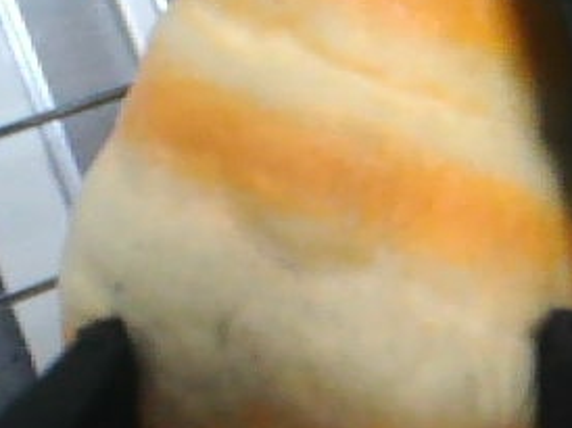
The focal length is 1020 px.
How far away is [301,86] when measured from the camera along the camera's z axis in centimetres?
11.8

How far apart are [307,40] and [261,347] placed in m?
0.036

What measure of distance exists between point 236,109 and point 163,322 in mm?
25

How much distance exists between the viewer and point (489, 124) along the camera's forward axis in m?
0.119

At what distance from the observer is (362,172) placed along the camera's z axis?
0.377 ft

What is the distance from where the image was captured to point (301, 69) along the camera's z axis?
119 millimetres

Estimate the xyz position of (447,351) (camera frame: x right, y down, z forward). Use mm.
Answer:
(18, 15, 113)

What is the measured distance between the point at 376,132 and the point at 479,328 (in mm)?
25

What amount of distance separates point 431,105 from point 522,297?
2.4 centimetres

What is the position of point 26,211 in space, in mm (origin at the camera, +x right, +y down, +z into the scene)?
(-45, -1, 181)

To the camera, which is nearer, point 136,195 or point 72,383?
point 72,383

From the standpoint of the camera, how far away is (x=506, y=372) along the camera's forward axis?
0.114 m

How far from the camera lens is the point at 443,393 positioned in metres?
0.112

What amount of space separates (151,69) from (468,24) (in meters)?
0.039

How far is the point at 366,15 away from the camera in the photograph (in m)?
0.120

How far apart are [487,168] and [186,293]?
0.121ft

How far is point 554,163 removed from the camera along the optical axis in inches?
4.80

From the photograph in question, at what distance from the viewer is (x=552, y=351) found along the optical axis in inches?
4.24

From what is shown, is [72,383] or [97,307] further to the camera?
[97,307]

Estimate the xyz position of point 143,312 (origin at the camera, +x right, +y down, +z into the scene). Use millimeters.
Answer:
(-16, 11, 118)
